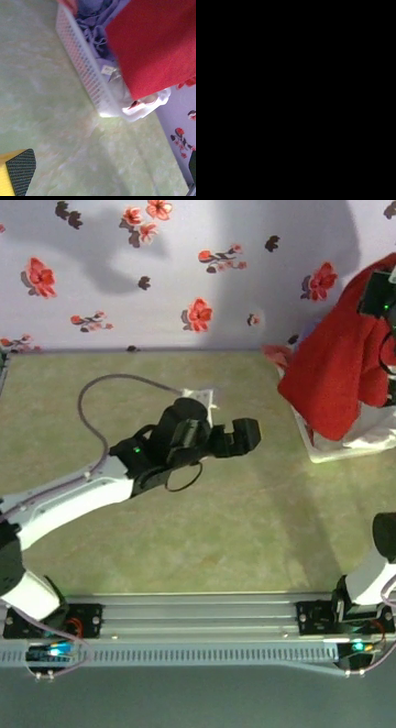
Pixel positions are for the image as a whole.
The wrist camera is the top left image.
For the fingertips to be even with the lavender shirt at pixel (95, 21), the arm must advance 361 millimetres.
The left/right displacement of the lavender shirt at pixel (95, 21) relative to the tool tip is 42 millimetres left.
